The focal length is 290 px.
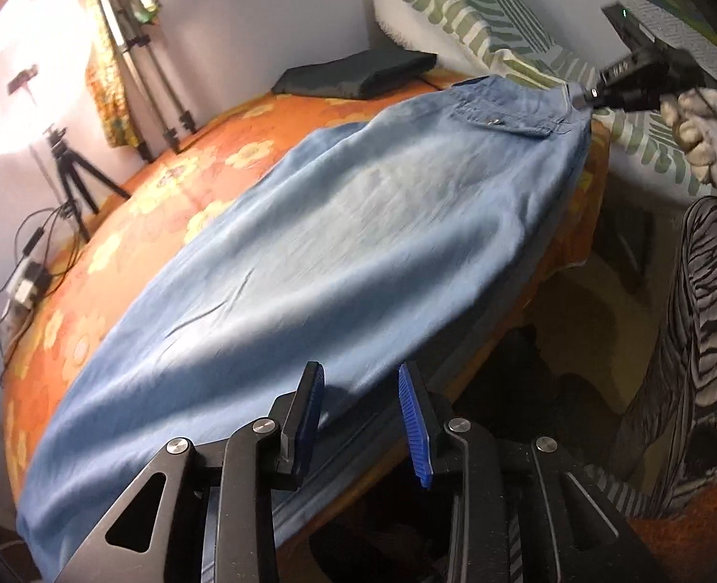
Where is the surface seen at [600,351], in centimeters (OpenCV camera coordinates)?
(54.4, 13.4, 48.6)

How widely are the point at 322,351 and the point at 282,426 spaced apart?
0.064 meters

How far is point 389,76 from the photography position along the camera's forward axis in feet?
1.286

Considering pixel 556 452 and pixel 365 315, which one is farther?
pixel 365 315

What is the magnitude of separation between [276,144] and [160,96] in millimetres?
333

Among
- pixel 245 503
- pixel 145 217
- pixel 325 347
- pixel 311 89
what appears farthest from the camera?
pixel 311 89

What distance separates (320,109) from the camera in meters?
0.403

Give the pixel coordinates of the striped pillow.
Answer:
[472,30]

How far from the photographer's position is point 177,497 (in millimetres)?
44

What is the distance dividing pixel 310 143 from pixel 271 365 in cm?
23.4

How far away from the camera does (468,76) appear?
465 mm

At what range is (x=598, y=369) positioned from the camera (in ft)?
1.535

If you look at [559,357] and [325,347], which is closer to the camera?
[325,347]

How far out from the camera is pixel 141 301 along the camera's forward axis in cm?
21.3

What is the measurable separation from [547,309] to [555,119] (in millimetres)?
444

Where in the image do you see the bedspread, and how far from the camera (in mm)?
[143, 207], 343 mm

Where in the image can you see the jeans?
(348, 245)

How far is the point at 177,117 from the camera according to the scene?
437 millimetres

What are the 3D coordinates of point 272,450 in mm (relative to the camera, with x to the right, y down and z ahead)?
(-23, 42, 67)

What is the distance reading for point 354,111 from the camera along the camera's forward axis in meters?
0.379
